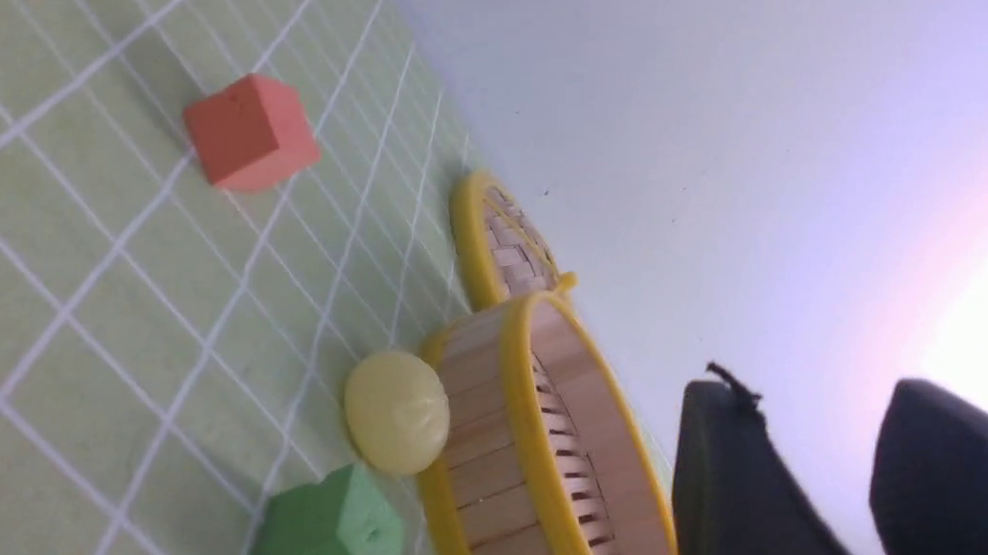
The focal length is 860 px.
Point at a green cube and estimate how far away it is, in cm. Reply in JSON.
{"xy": [330, 521], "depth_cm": 28.3}
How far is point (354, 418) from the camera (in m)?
0.373
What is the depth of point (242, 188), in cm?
37.0
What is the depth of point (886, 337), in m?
0.881
